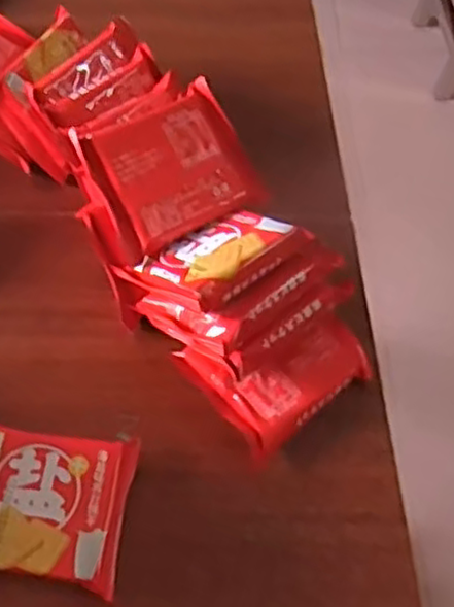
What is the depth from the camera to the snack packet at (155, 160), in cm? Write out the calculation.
Edge pixels: (89, 204), (237, 134)
Actual size parallel to the image plane ≈ 9.2 cm
Apparent size = sqrt((237 - 89)^2 + (204 - 134)^2) = 164 px
Focal length ≈ 730 px
Depth = focal length * actual size / apparent size = 730 * 9.2 / 164 = 41.0 cm
